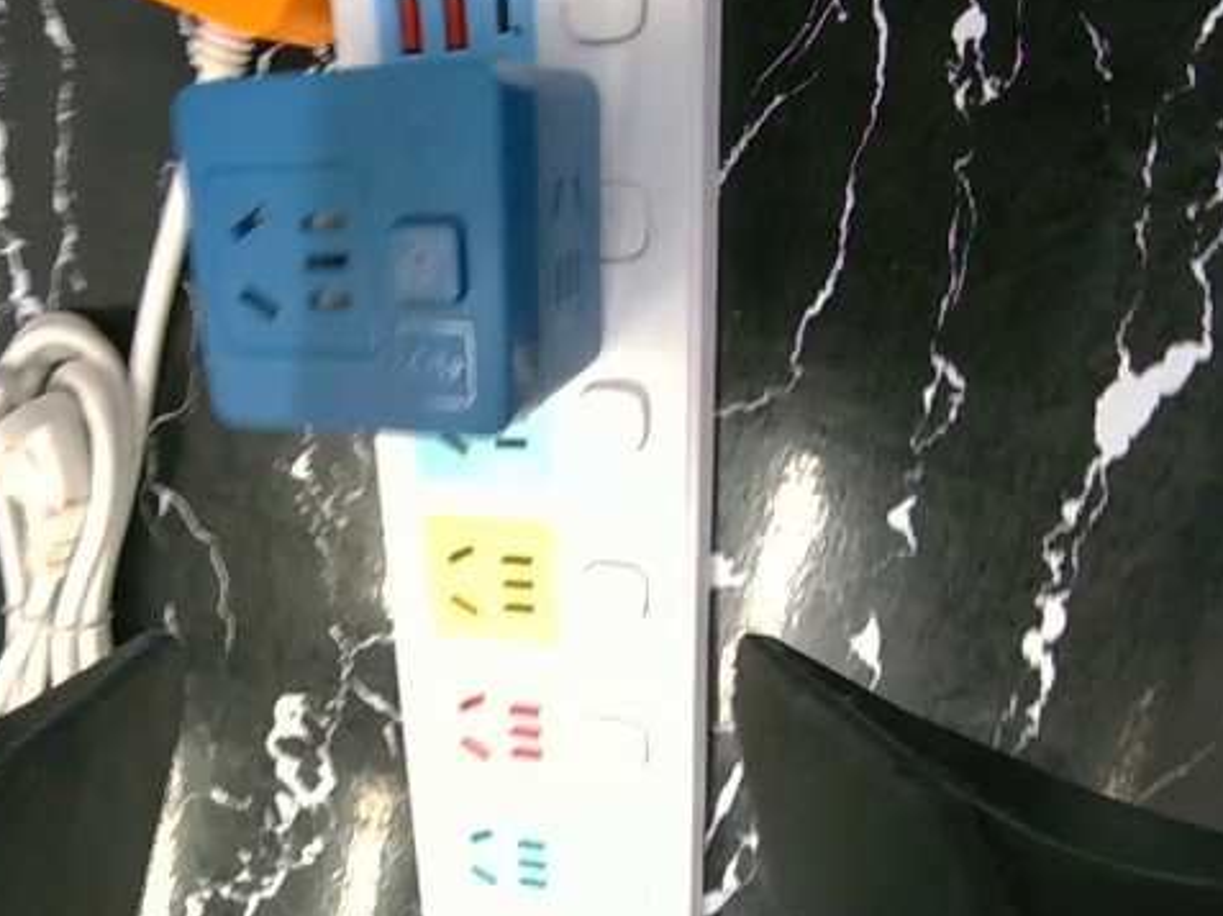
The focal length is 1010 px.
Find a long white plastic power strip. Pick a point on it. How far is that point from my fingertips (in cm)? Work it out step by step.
Where the fingertips would meet: at (454, 657), depth ≈ 14.9 cm
Long white plastic power strip: at (555, 719), depth ≈ 25.5 cm
Ahead = object depth − fingertip depth = 25.5 − 14.9 = 10.6 cm
Right of the fingertips ≈ 2.4 cm
Down from the fingertips ≈ 3.0 cm
Straight-line distance = √(ahead² + right² + down²) = √(10.6² + 2.4² + 3.0²) = 11.3 cm
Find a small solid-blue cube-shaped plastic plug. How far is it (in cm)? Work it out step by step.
Location: (396, 219)
Edges: (386, 68), (390, 430)
Span in pixels = √((390 − 386)² + (430 − 68)²) = 362 px
Actual span ≈ 5.7 cm
Distance = focal length × actual span / span in pixels = 1010 × 5.7 / 362 = 15.9 cm
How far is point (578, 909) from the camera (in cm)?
27.5
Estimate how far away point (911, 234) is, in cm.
21.5
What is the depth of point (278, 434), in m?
0.289
